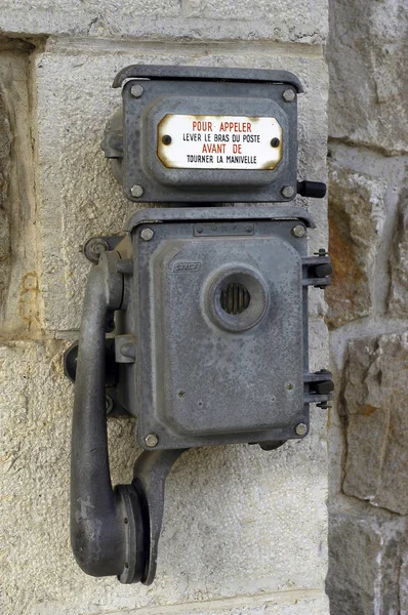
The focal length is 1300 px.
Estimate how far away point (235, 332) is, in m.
1.169
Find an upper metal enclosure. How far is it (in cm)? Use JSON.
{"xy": [212, 107], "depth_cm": 118.4}
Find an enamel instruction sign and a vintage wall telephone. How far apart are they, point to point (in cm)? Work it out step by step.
Enamel instruction sign: at (219, 142), depth ~ 119.0 cm
Vintage wall telephone: at (192, 295), depth ~ 115.9 cm
Gap across the image ~ 14.3 cm
Depth gap = 119.0 - 115.9 = 3.1 cm
Straight-line distance = sqrt(gap across the image**2 + depth gap**2) = sqrt(14.3**2 + 3.1**2) = 14.6 cm
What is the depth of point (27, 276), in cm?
131.3
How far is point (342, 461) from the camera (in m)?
1.511
